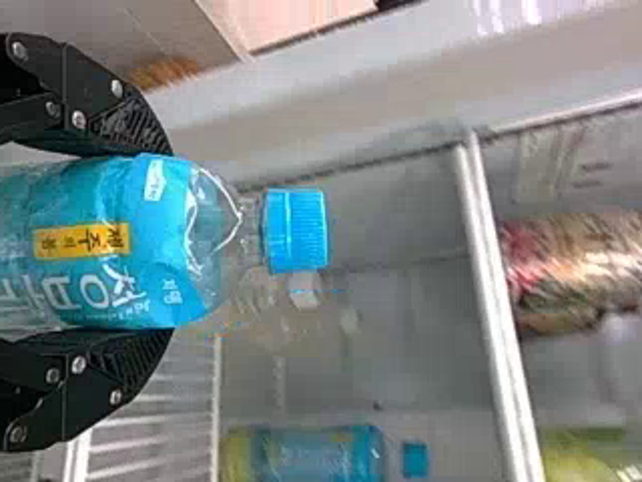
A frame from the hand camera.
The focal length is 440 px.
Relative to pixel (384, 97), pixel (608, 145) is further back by seven centimetres.
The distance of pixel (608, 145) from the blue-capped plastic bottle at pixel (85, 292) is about thirty-six centimetres.
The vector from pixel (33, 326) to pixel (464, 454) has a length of fifty-one centimetres.
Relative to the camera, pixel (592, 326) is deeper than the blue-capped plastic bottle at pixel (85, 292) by twenty-seven centimetres.
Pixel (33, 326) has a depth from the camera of fifteen centimetres.
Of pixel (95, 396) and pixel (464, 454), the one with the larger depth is pixel (464, 454).
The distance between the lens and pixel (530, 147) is thirty-three centimetres.
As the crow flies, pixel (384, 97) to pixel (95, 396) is twenty-two centimetres.
